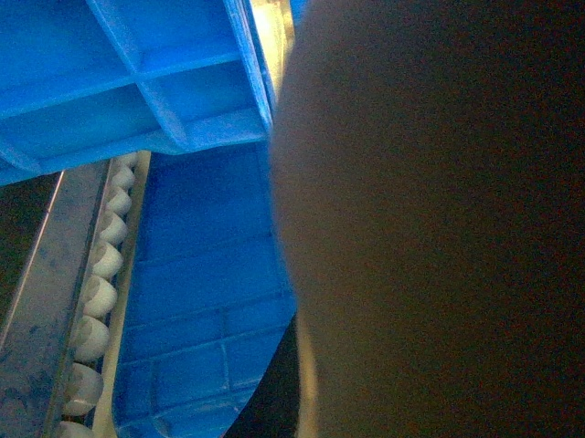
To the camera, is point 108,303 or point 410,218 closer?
point 410,218

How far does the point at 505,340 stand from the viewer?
0.039 meters

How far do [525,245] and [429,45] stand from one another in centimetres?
2.7

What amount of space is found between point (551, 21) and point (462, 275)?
30 mm

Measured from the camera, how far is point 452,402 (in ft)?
0.133

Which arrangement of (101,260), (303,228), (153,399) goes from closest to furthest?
(303,228) < (153,399) < (101,260)

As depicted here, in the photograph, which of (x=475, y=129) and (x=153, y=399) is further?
(x=153, y=399)

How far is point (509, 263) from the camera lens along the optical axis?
0.129 feet

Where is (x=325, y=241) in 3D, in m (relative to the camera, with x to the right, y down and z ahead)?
(0.004, 0.002, 0.055)

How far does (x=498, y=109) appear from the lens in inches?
1.60

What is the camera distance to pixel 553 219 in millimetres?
38

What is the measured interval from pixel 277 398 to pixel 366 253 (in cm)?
3.7

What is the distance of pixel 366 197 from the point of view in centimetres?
4.9

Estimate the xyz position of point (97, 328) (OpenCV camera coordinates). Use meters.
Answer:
(-0.142, 0.070, 0.255)

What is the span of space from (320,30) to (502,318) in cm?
4.8

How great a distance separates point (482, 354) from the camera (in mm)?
40

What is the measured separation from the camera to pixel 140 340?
0.862 ft

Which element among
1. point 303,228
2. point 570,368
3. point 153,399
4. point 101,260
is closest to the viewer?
point 570,368

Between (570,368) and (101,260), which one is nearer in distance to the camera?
(570,368)

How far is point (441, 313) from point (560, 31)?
0.034m

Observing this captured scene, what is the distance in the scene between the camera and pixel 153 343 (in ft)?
0.856

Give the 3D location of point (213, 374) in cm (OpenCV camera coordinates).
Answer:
(-5.8, 9.7, 24.2)

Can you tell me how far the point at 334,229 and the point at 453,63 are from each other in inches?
1.03
